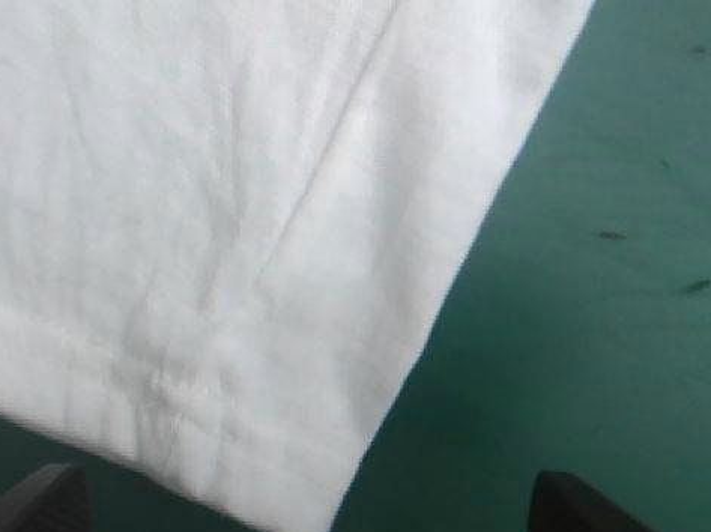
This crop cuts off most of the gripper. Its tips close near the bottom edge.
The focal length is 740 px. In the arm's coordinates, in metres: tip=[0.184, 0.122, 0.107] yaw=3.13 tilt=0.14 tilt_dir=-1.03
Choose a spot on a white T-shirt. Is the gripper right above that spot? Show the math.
White T-shirt: at (167, 232)
Going straight down, the gripper lands at: (317, 450)
Error right in the picture ≈ -0.030 m
Error up in the picture ≈ 0.044 m
Picture right, in the arm's axes = (cos(yaw), sin(yaw)) = (cos(3.13), sin(3.13)) = (-1.000, 0.012)
Picture up, in the arm's axes = (-sin(yaw), cos(yaw)) = (-0.012, -1.000)
Move = error right × picture right + error up × picture up = -0.030 × (-1.000, 0.012) + 0.044 × (-0.012, -1.000) = (0.029, -0.044) m
Goal = tip + move = (0.184, 0.122) + (0.029, -0.044) = (0.213, 0.078) m
Distance to move = √(0.029² + (-0.044)²) = 0.053 m
Lined up (within 0.02 m)? 0.053 ≥ 0.02, so no
